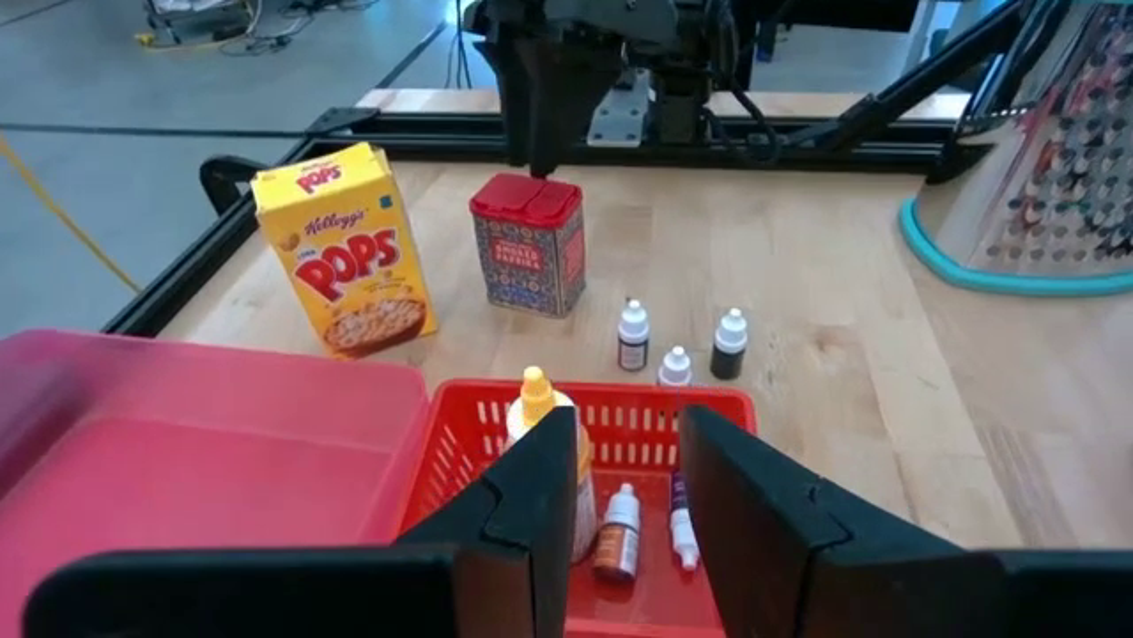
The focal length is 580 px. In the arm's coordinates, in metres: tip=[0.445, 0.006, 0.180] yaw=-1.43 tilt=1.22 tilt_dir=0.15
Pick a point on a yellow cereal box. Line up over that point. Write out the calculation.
Yellow cereal box: pixel (328, 197)
Where the gripper would land: below the image
Error right in the image ~ -0.140 m
Error up in the image ~ 0.203 m
Image right, in the arm's axes = (cos(yaw), sin(yaw)) = (cos(-1.43), sin(-1.43)) = (0.140, -0.990)
Image up, in the arm's axes = (-sin(yaw), cos(yaw)) = (0.990, 0.140)
Move = error right * image right + error up * image up = -0.140 * (0.140, -0.990) + 0.203 * (0.990, 0.140) = (0.181, 0.167) m
New position = tip + move = (0.445, 0.006) + (0.181, 0.167) = (0.626, 0.173) m
Length of the move = sqrt(0.181**2 + 0.167**2) = 0.246 m
Lined up before the move (within 0.02 m)? 0.246 >= 0.02, so no
